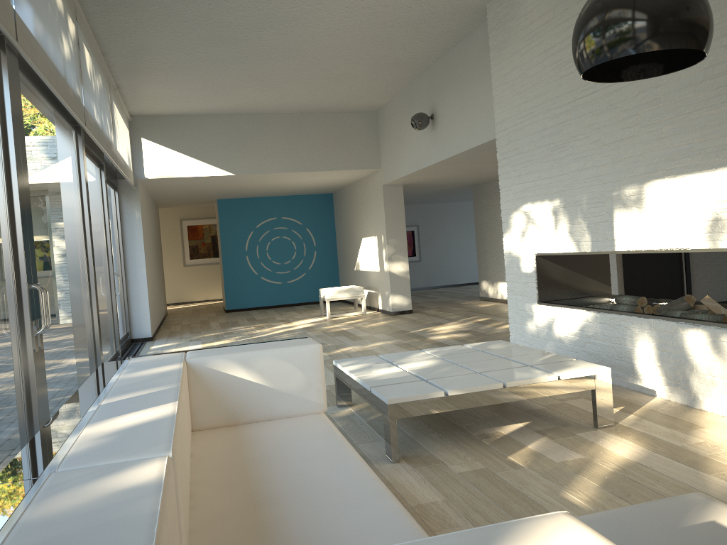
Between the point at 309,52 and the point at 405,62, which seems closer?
the point at 309,52

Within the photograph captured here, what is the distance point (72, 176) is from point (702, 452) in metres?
4.16

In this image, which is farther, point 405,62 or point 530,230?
point 405,62

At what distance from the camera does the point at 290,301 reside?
40.9ft

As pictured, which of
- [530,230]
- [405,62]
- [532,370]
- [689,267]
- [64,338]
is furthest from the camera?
[689,267]

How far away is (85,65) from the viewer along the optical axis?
5.00 m

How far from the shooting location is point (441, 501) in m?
2.49

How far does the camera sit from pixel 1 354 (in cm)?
254

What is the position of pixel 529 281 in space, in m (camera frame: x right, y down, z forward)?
(1.35, 0.14, 5.12)

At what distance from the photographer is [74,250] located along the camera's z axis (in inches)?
168

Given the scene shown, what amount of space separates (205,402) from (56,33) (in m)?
2.77

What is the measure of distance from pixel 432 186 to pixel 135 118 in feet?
14.9

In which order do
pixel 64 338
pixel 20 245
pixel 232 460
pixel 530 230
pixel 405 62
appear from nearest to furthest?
pixel 232 460
pixel 20 245
pixel 64 338
pixel 530 230
pixel 405 62

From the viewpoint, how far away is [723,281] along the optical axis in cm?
766

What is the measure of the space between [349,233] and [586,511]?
9.46 m

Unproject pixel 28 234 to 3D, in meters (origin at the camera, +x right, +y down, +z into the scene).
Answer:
(-1.57, -0.14, 2.94)

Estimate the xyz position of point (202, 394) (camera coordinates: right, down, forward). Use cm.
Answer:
(-62, 50, 242)

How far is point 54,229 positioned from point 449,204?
11.5 meters

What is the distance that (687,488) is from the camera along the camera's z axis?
7.99 feet

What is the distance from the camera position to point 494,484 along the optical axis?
2.63 metres

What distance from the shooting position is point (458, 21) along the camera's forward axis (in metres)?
5.81

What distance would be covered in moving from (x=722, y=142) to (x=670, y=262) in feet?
15.6
